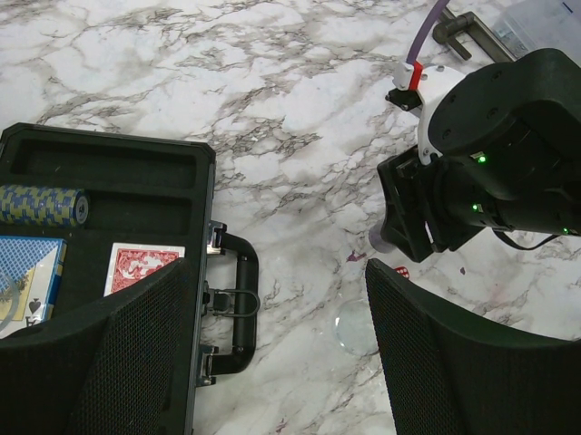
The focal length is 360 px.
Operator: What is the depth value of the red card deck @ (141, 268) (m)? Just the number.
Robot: 0.325
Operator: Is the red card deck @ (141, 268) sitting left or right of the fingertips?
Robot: left
